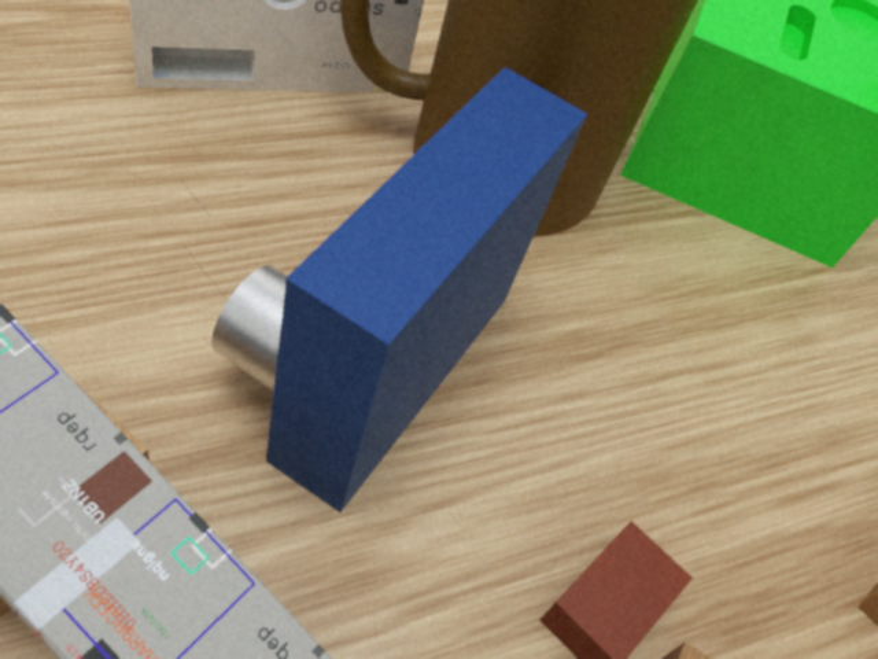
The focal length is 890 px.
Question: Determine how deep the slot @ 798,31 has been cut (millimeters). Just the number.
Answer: 9

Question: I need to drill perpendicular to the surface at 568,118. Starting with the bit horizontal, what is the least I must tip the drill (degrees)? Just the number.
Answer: 90

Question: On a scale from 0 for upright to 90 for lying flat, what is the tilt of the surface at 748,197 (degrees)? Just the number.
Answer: 0

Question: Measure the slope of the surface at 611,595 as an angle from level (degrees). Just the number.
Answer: 0

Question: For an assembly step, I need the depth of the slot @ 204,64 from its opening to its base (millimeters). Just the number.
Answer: 13

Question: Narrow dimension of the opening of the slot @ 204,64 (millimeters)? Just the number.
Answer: 15

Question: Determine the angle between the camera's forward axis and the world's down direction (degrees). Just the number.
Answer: 38

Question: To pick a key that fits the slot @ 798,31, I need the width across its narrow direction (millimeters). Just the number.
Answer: 11

